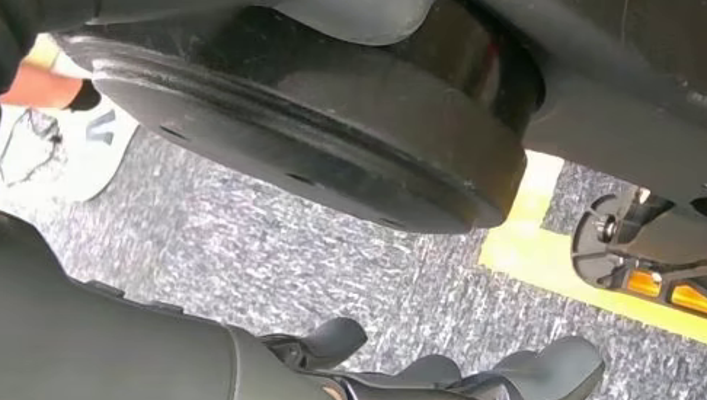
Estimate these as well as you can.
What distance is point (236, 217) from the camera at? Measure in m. 1.028 meters
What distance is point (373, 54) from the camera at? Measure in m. 0.131 meters
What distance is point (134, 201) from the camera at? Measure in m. 1.223 meters
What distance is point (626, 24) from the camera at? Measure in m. 0.146 meters
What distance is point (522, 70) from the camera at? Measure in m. 0.155 meters
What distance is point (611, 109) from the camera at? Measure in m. 0.169 meters
